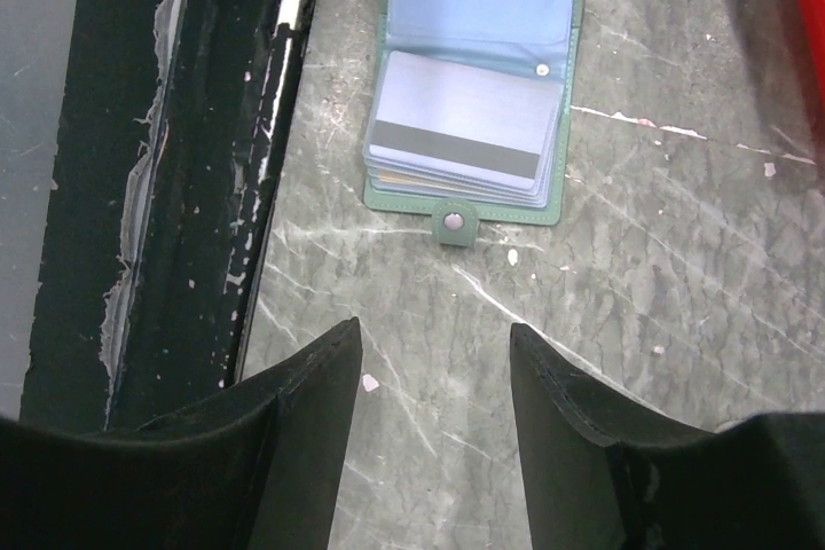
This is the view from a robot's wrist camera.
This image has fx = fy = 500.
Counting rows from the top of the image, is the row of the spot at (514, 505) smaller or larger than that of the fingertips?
larger
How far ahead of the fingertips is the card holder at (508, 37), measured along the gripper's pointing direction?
approximately 174mm
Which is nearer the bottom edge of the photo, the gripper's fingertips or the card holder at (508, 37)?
the gripper's fingertips
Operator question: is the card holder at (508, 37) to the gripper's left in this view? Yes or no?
no
